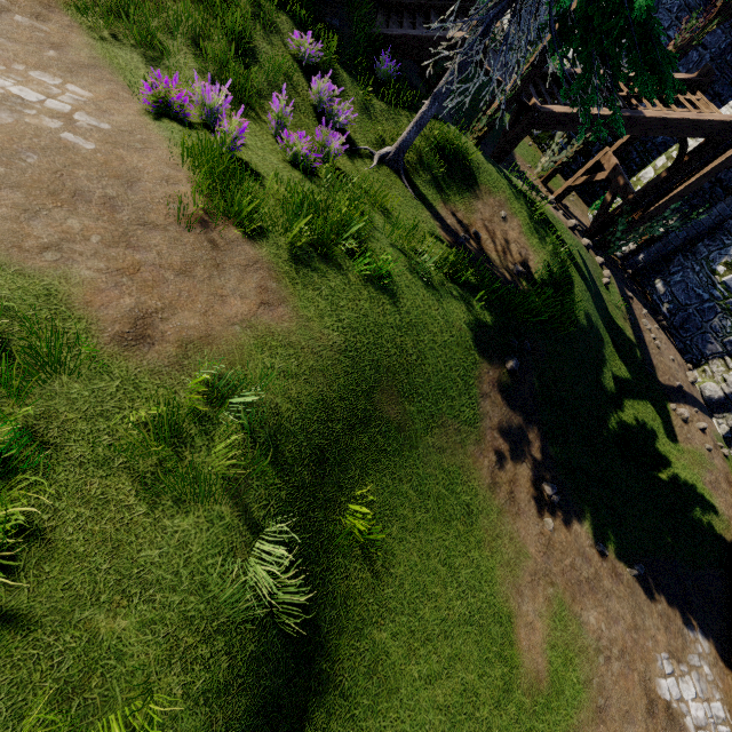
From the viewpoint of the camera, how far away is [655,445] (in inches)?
381

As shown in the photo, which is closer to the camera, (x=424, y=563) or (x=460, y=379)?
(x=424, y=563)

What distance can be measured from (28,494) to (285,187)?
198 inches

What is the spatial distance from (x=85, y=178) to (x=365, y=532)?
5.17 meters

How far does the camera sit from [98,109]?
4.91 metres

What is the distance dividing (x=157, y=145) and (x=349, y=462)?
489 centimetres

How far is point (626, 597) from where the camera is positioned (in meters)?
6.41

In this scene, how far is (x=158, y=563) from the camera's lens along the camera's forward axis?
2.79 m

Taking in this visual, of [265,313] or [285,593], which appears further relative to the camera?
[265,313]

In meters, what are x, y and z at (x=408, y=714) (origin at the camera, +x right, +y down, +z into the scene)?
(0.48, 3.89, 4.09)

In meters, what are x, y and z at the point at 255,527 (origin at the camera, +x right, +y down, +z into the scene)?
(-1.01, 1.48, 3.36)

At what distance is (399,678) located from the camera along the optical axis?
4195 millimetres

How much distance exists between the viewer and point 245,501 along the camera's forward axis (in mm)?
3365

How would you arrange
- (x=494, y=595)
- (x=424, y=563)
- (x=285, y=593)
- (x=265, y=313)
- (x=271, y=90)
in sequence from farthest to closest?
(x=271, y=90) → (x=494, y=595) → (x=424, y=563) → (x=265, y=313) → (x=285, y=593)

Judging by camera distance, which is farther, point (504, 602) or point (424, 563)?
point (504, 602)

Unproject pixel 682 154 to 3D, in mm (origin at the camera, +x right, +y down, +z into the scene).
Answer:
(9748, -6504, 11281)

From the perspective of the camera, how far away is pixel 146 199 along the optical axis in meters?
4.24

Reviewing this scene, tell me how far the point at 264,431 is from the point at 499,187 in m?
9.19

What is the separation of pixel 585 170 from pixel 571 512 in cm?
1425

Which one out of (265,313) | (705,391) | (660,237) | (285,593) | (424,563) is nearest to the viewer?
(285,593)

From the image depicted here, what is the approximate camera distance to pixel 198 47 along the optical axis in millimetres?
6664

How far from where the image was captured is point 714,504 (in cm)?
918

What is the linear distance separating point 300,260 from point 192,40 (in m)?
5.33
